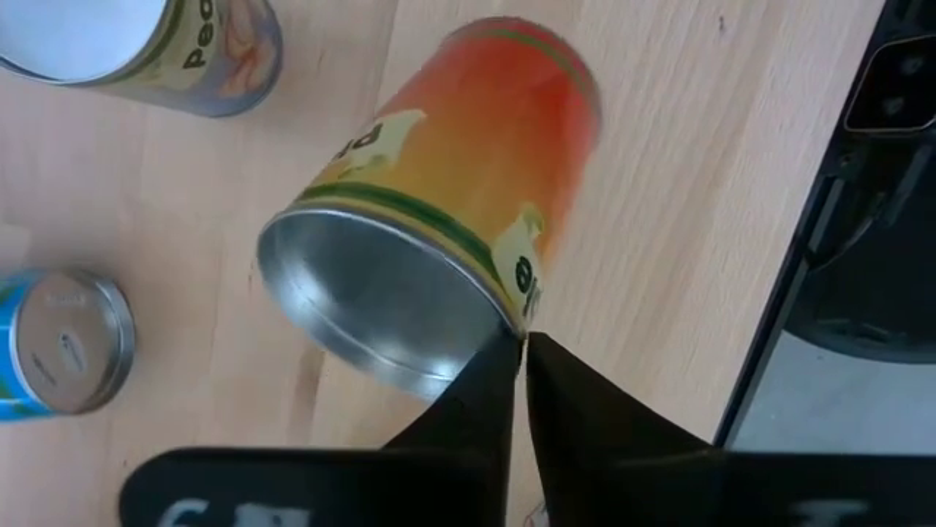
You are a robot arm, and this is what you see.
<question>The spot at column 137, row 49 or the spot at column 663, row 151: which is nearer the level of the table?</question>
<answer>The spot at column 663, row 151.</answer>
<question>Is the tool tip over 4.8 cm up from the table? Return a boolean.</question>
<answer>True.</answer>
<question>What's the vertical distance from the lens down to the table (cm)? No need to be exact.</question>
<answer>20 cm.</answer>
